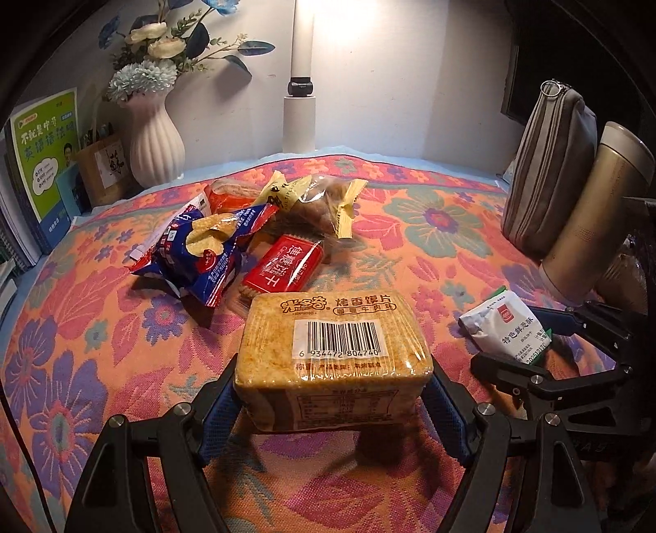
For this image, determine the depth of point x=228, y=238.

about 0.156 meters

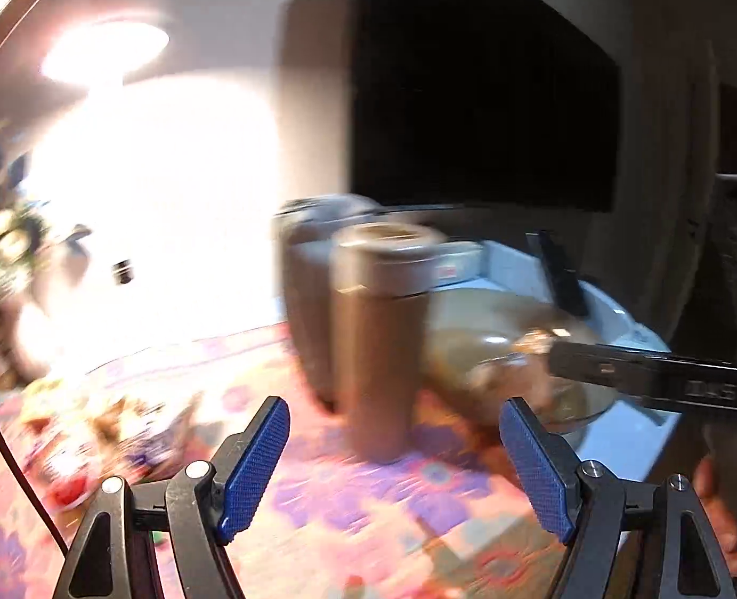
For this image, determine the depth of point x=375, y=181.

about 0.479 meters

